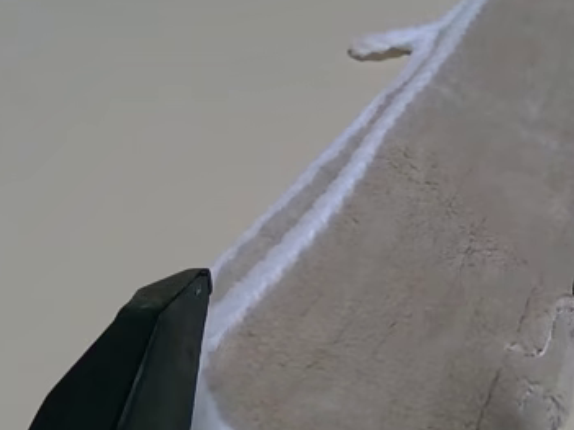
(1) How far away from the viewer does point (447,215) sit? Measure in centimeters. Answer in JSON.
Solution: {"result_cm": 26.2}
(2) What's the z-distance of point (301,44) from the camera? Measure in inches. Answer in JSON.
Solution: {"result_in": 14.9}
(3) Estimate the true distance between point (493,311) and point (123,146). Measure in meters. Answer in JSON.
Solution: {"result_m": 0.190}
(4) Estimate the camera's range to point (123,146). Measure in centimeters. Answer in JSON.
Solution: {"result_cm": 31.8}
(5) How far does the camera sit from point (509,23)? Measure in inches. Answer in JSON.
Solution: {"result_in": 14.6}
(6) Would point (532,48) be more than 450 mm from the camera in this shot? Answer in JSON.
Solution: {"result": false}
